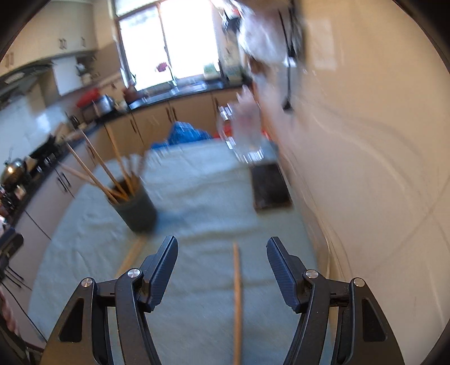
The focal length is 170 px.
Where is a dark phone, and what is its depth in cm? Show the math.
Location: (270, 193)
Endpoints: (252, 188), (286, 184)
Span in pixels = sqrt((286 - 252)**2 + (188 - 184)**2) = 34 px
Physical span ~ 7.6 cm
Distance from the camera = focal length * physical span / span in pixels = 170 * 7.6 / 34 = 38.0 cm
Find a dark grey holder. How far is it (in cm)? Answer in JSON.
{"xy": [138, 212], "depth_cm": 29.7}
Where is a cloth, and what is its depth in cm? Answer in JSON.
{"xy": [197, 185], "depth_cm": 42.0}
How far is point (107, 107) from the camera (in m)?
1.28
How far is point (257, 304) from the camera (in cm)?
20.8
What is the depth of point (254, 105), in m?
0.38
